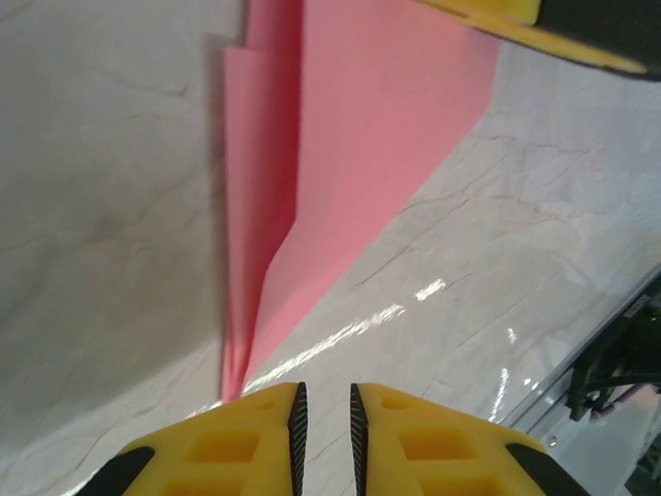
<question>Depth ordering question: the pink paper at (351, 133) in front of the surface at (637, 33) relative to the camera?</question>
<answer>No</answer>
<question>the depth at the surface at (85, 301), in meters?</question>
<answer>0.084 meters</answer>
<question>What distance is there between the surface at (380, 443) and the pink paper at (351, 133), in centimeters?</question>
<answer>7.9 centimeters</answer>
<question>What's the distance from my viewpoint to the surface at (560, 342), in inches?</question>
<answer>11.0 inches</answer>
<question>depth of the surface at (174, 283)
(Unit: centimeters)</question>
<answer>9.4 centimeters</answer>
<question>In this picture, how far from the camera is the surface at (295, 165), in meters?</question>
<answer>0.104 meters</answer>
